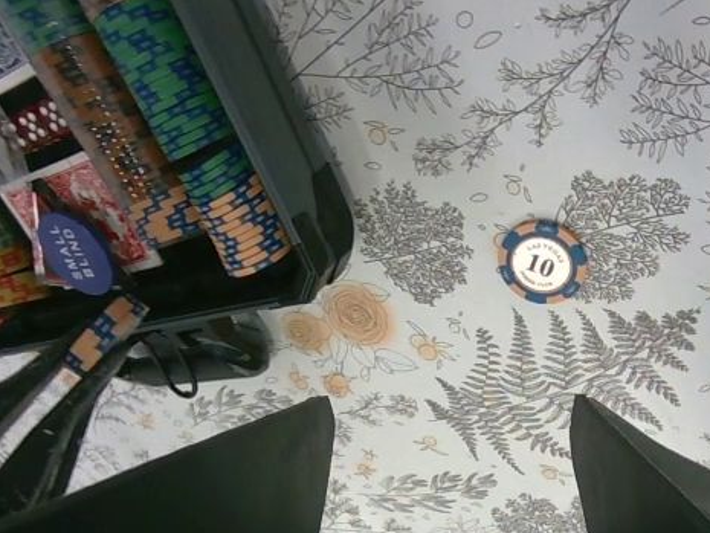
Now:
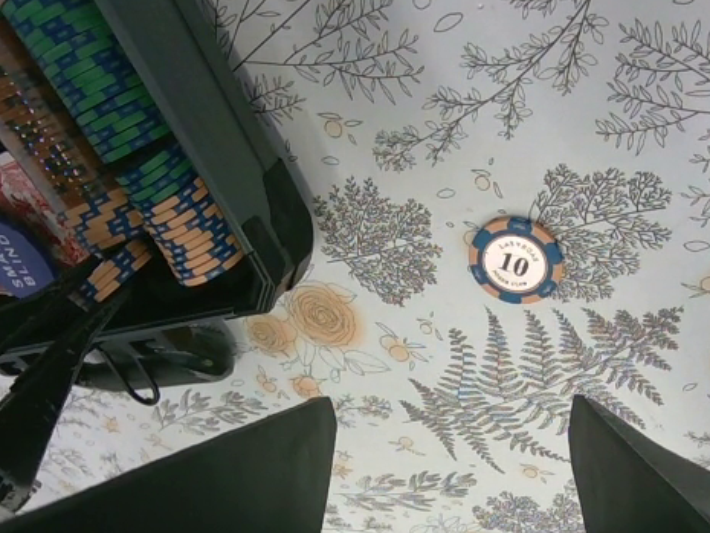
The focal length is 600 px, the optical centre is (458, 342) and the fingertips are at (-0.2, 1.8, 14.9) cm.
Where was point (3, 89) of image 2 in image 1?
[86, 94]
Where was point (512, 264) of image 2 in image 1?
[539, 265]
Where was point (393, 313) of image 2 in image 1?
[423, 312]
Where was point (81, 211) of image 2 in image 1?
[145, 206]
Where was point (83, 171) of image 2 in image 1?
[147, 170]
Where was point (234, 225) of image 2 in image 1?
[285, 218]
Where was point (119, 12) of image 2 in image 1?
[197, 23]
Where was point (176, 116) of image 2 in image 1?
[239, 117]
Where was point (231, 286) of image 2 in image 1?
[277, 277]
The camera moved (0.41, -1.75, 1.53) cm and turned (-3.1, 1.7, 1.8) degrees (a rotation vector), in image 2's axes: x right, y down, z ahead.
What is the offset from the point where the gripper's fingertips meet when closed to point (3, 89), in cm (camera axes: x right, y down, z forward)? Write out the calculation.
In image 1: (86, 94)
Lens distortion: small
Corrected for the turn = (86, 94) rotated by (3.1, -1.7, -1.8) degrees = (43, 62)
Disparity in x = 43 − 3 = 40 px
Pixels from centre = 43 − 458 = -415 px
Depth = (focal length × move right − pixels from centre × move ahead) / disparity = (600 × 0.41 − (-415) × 1.53) / 40 = (246 − (-634.95)) / 40 = 880.95 / 40 = 22.0 cm
Right of the camera ≈ -16.9 cm
Down from the camera ≈ -9.4 cm
Offset = (right, down, depth) − fingertips = (-16.9, -9.4, 22.0) − (-0.2, 1.8, 14.9) = (-16.7, -11.2, 7.1) cm
Would closing now pinch that exact spot? no
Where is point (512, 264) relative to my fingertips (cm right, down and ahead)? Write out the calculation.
In image 1: (539, 265)
Lens distortion: small
Corrected for the turn = (539, 265) rotated by (3.1, -1.7, -1.8) degrees = (519, 230)
Disparity in y = 230 − 264 = -34 px
Pixels from centre = 230 − 342 = -112 px
Depth = (focal length × move down − pixels from centre × move ahead) / disparity = (600 × (-1.75) − (-112) × 1.53) / (-34) = (-1050 − (-171.36)) / (-34) = -878.64 / (-34) = 25.8 cm
Right of the camera = (x − centre x) × depth / focal length = (512 − 458) × 25.8 / 600 = 2.3 cm
Down from the camera = (y − centre y) × depth / focal length = (264 − 342) × 25.8 / 600 = -3.4 cm
Offset = (right, down, depth) − fingertips = (2.3, -3.4, 25.8) − (-0.2, 1.8, 14.9) = (2.5, -5.2, 10.9) cm
Would closing now pinch that exact spot? no
